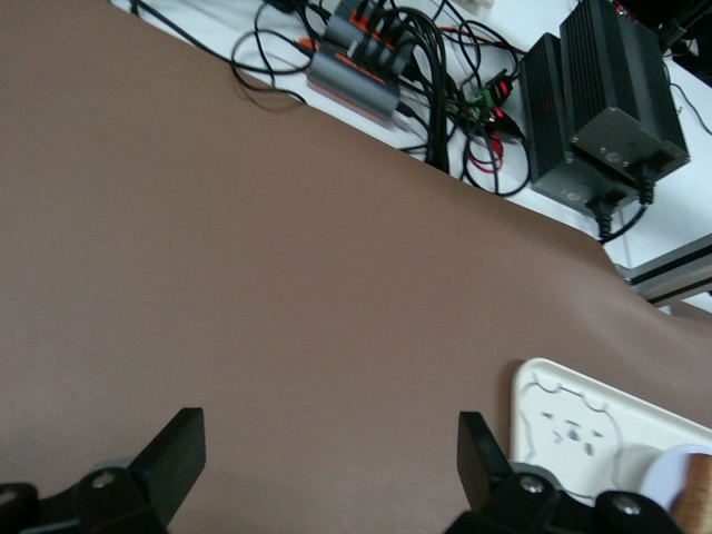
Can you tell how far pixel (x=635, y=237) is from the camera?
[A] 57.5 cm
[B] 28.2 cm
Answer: [A] 57.5 cm
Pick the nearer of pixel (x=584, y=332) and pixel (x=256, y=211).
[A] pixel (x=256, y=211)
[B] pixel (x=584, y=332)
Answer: [A] pixel (x=256, y=211)
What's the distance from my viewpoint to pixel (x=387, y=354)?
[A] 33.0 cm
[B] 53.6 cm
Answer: [A] 33.0 cm
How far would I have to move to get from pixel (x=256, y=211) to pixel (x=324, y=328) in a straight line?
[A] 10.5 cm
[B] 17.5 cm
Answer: [A] 10.5 cm
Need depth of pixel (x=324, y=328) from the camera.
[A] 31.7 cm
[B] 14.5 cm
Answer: [A] 31.7 cm
